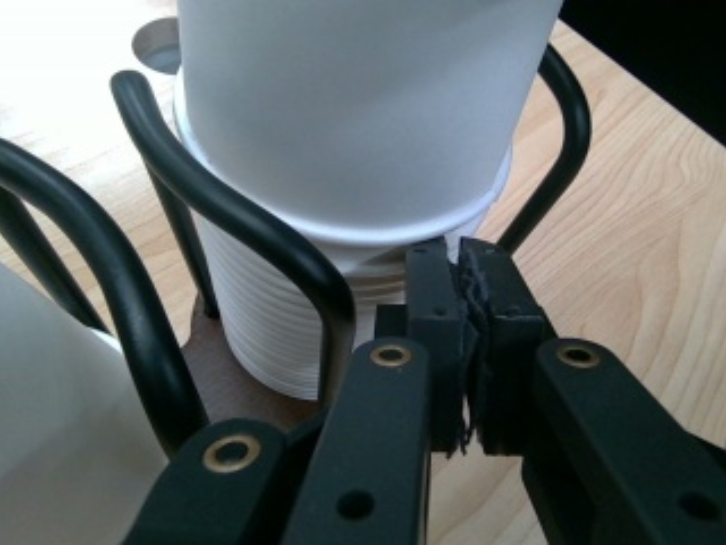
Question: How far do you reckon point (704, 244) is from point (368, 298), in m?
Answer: 0.256m

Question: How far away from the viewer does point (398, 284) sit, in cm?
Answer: 10.2cm

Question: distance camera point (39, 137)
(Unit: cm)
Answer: 24.0cm

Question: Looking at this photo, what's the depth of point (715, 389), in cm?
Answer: 22.1cm

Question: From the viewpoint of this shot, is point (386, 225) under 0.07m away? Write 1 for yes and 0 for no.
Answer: 0

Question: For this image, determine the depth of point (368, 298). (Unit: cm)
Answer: 10.5cm

